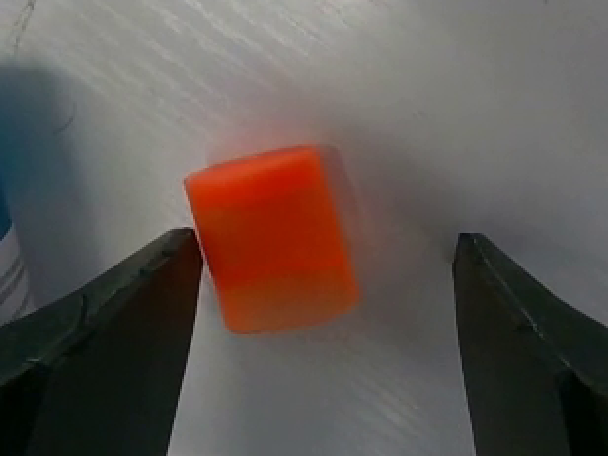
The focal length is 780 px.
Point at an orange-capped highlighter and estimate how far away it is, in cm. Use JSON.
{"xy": [267, 220], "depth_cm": 14.1}
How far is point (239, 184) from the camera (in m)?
0.139
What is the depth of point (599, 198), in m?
0.145
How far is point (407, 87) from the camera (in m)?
0.144
